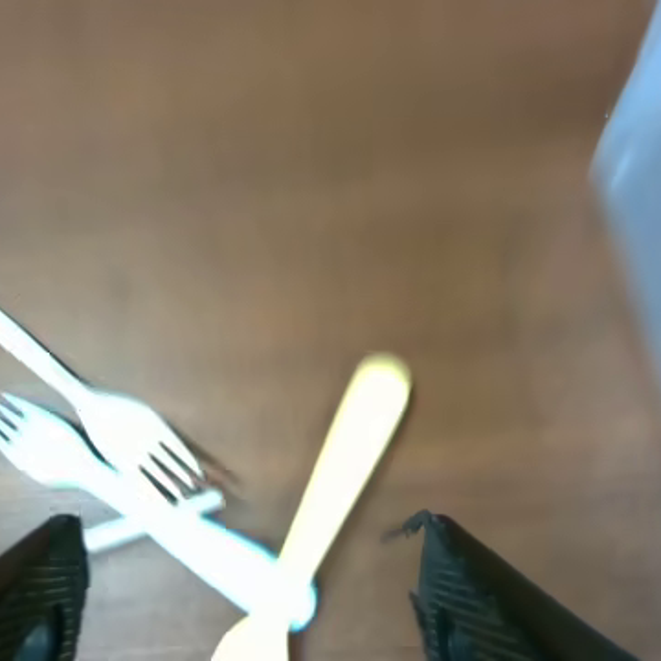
Q: The cream utensil near (338, 459), left or right of the fingertips, and how much in centimeters? Positive means right.
A: 3.3
Q: Along the gripper's pointing direction, how far is the fingertip plane from the cream utensil near (338, 459) in centimeters?
A: 11.6
